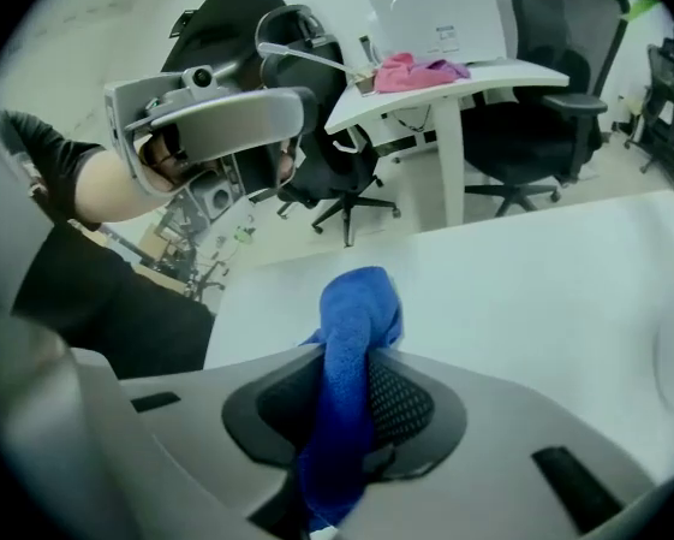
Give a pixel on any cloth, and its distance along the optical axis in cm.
<356, 308>, 9.2 cm
